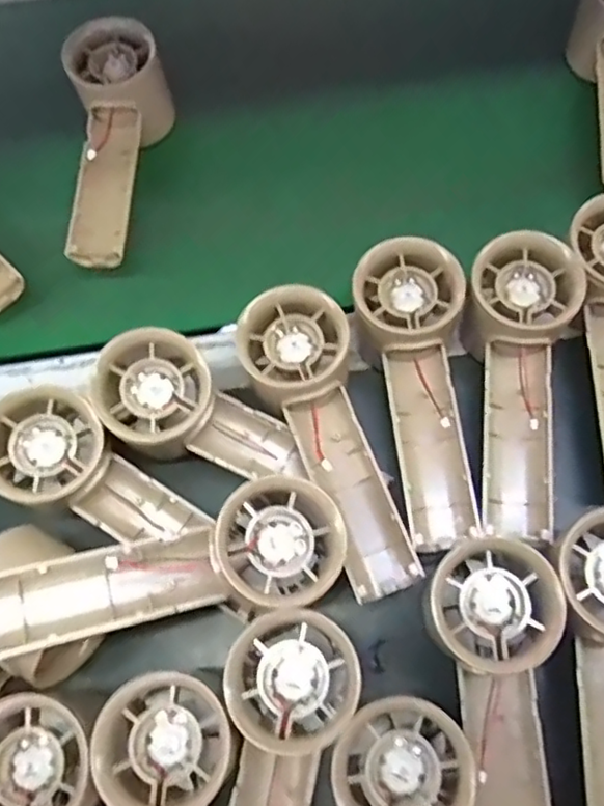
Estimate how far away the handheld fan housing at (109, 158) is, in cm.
39.5
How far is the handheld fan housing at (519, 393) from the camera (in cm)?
32.4
